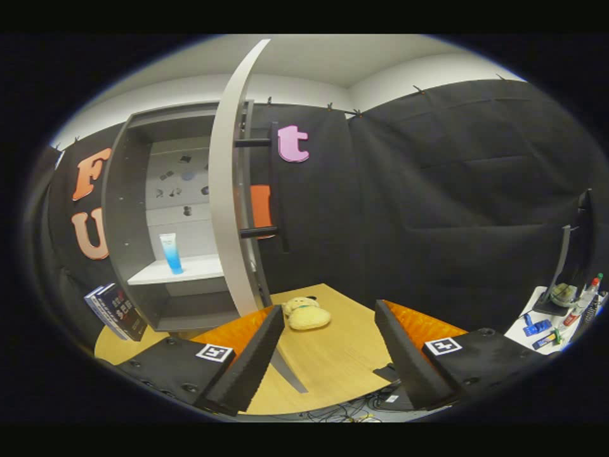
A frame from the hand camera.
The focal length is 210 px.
the yellow plush toy located at 306,314 vs the wooden table located at 344,355 nearer camera: The wooden table.
the wooden table located at 344,355 to the yellow plush toy located at 306,314 straight line: 10 inches.
range to the spot at 204,201: 31 inches.
depth of the spot at 328,352: 21 inches.
camera distance difference the spot at 288,212 vs the spot at 286,339: 22 inches.
lens-to-spot at 297,155 distance: 46 inches.
the spot at 314,346 camera range: 22 inches.
